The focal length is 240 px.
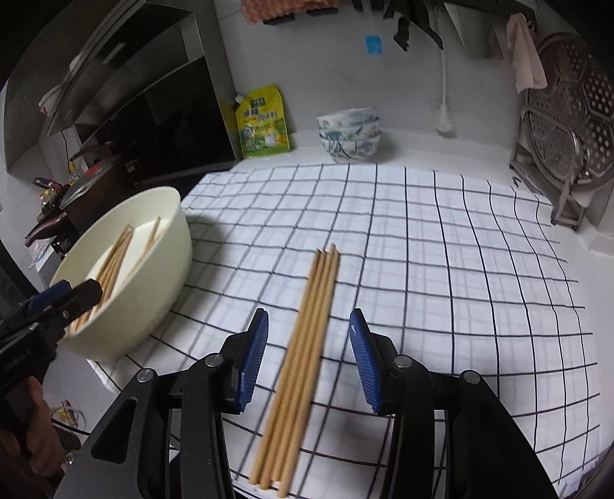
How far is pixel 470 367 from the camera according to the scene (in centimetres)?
14.7

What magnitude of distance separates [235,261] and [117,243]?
0.811 ft

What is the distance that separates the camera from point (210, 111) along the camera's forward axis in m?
0.43

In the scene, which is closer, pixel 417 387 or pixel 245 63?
pixel 417 387

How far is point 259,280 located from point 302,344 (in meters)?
0.09

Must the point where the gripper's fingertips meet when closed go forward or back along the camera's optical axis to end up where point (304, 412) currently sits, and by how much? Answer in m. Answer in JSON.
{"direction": "forward", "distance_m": 0.020}

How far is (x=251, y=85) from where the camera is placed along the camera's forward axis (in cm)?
43.9

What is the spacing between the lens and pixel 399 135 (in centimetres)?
43.5

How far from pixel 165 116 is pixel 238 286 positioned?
552 millimetres

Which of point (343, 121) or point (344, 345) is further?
point (343, 121)

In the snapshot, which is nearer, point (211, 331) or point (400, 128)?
point (211, 331)

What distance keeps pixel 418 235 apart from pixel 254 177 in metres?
0.31

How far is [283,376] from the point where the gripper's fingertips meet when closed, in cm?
7.2

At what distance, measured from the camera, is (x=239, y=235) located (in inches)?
12.42

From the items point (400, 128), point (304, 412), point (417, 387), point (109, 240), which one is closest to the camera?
point (417, 387)

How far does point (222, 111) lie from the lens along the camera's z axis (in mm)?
433

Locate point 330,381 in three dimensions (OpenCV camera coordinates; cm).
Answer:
(1.7, 9.4, 16.7)

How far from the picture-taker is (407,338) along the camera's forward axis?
18.0cm

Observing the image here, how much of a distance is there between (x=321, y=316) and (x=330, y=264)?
0.06 meters

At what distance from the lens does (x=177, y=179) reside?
0.58m

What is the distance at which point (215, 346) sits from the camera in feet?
0.66

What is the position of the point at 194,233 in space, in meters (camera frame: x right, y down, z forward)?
(-0.179, -0.045, 0.340)

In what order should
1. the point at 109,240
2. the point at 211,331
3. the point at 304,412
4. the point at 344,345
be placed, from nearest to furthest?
1. the point at 304,412
2. the point at 344,345
3. the point at 211,331
4. the point at 109,240

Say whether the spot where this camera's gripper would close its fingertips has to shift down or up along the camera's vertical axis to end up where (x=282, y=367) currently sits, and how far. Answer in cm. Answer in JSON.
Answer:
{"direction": "down", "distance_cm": 4.9}

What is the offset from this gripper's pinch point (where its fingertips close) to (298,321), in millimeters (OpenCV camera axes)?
(-10, 16, 76)

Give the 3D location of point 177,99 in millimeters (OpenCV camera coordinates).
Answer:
(-323, -401, 414)

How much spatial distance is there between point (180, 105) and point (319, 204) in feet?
1.50
